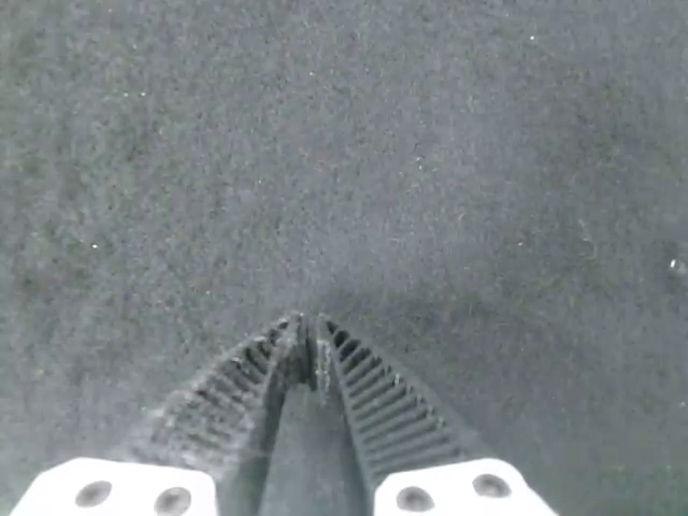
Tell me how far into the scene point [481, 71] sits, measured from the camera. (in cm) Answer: About 16.8 centimetres.
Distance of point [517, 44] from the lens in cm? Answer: About 17.0 centimetres.
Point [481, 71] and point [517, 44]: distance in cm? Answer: About 1.7 centimetres.
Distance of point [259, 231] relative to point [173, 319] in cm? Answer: About 3.8 centimetres.
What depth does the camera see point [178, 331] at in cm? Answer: About 15.3 centimetres.
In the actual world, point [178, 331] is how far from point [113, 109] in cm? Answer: About 7.5 centimetres.
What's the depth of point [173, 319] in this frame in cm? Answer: About 15.3 centimetres.
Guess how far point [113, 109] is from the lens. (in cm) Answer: About 15.9 centimetres.
